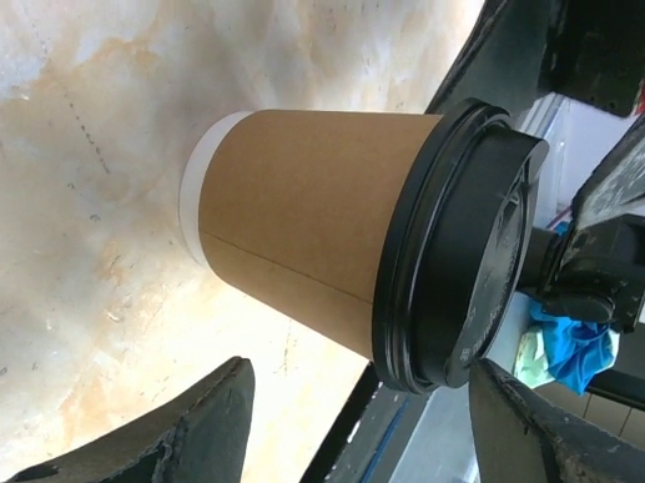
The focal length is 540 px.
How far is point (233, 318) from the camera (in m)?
0.224
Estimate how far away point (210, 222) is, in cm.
17.5
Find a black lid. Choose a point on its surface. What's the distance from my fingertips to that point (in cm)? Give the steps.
Where the fingertips would meet: at (359, 370), depth ≈ 14.9 cm
Black lid: at (454, 243), depth ≈ 12.9 cm
Ahead = object depth - fingertip depth = 12.9 - 14.9 = -2.0 cm
Right of the fingertips ≈ 2.3 cm
Down from the fingertips ≈ -3.3 cm
Total distance = √(ahead² + right² + down²) = √((-2.0)² + 2.3² + (-3.3)²) = 4.5 cm
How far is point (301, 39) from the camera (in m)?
0.209
